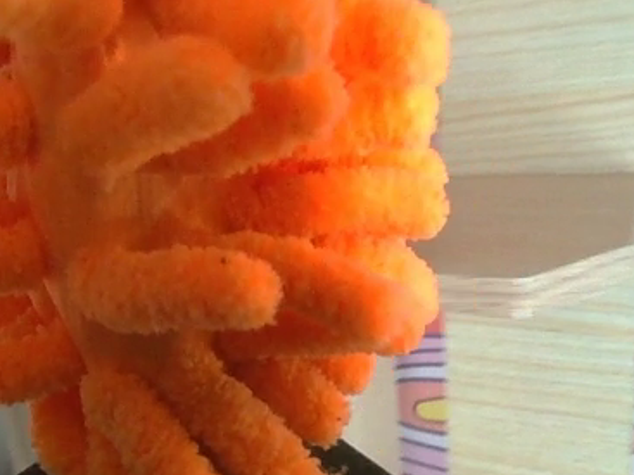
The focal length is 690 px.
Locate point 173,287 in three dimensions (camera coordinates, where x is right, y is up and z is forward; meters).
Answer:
(-0.015, -0.005, 0.069)

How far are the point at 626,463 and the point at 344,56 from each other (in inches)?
11.87

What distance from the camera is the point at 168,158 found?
0.075 metres

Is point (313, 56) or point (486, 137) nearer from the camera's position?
point (313, 56)

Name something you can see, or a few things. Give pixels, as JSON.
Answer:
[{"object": "strands", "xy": [121, 215]}]

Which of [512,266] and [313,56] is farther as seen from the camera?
[512,266]

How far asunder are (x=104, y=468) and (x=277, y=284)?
0.031 meters

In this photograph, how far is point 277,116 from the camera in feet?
0.242

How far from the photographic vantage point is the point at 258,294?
2.74 inches

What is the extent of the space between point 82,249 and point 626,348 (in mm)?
286

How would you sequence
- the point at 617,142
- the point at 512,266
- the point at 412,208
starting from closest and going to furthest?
the point at 412,208 → the point at 512,266 → the point at 617,142

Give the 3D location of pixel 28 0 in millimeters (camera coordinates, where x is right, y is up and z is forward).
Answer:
(-27, 22, 63)

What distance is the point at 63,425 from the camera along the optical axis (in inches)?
3.18

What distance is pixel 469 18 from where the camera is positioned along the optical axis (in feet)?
0.980

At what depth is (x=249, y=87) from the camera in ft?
0.235

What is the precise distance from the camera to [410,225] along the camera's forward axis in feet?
0.287

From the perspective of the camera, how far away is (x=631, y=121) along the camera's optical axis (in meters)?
0.287

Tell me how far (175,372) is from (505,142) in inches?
10.00
